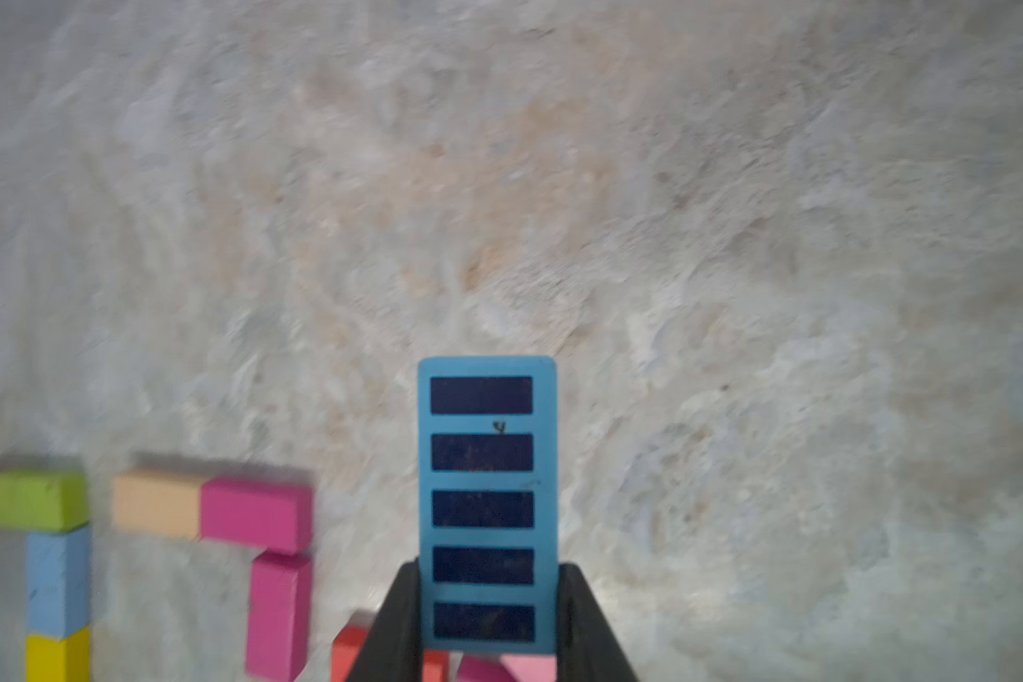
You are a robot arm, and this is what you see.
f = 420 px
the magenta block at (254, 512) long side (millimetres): 63
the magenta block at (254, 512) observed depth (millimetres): 229
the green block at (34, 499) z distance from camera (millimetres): 257
